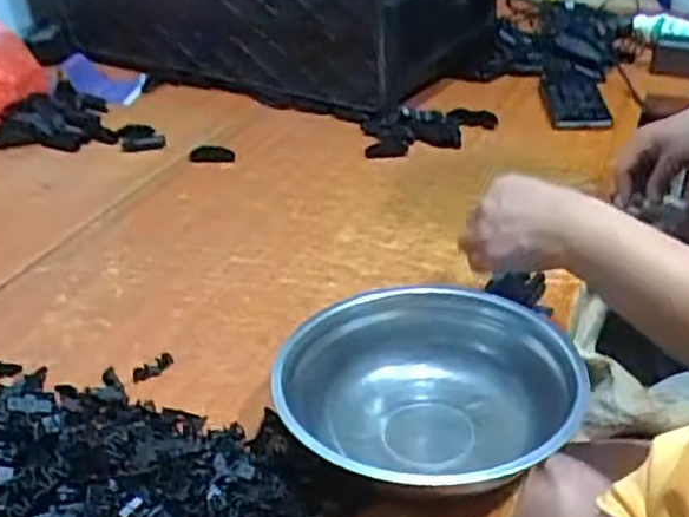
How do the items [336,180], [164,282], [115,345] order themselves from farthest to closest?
1. [336,180]
2. [164,282]
3. [115,345]

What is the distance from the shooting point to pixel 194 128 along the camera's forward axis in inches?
47.20

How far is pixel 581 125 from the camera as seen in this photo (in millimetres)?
1091

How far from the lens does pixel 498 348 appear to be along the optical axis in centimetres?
56.5

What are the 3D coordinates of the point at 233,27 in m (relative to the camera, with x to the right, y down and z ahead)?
(-0.158, -0.327, 1.199)

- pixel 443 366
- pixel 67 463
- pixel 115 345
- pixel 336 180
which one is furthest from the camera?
pixel 336 180

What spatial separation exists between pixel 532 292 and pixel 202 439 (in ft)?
1.089

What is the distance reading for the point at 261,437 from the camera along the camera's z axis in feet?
1.770

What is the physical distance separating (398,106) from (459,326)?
581 millimetres

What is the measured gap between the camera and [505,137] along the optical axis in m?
1.036

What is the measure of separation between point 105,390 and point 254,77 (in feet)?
2.346

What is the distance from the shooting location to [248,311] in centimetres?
69.7

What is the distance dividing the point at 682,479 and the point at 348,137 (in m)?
0.808

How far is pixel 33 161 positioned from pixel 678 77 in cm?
99.4

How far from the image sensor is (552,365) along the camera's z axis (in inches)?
20.95

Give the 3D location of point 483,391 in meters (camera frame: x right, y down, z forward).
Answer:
(0.104, 0.099, 0.570)

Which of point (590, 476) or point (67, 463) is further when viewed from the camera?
point (590, 476)

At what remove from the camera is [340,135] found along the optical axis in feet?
3.479

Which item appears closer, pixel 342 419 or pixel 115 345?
pixel 342 419

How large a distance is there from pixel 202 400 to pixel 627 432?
351 millimetres

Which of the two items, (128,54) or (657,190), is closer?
(657,190)

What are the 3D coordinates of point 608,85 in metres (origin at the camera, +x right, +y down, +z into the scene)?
(0.411, -0.264, 1.235)

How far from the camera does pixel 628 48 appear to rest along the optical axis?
134.7cm
